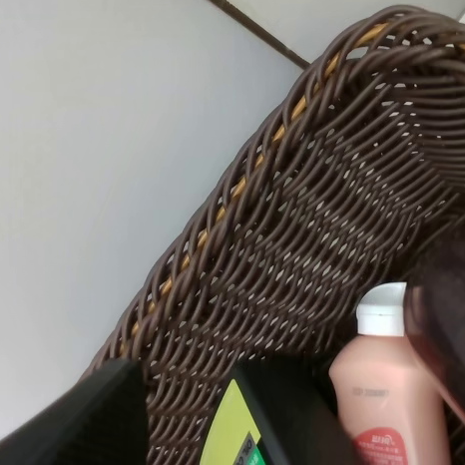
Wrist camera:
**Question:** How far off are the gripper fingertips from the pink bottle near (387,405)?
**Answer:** 4.2 inches

